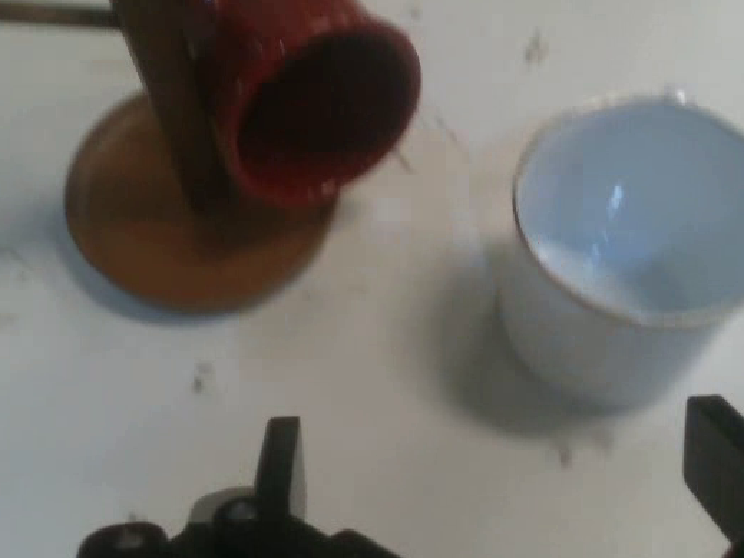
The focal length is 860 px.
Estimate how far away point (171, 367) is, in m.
0.428
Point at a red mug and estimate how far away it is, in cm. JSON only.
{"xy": [303, 88], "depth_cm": 44.4}
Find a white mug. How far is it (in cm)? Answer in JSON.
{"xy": [640, 254], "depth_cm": 40.9}
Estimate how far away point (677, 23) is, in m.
0.519
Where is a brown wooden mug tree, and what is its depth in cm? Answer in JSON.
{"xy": [167, 224], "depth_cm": 45.4}
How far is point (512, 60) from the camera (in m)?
0.513
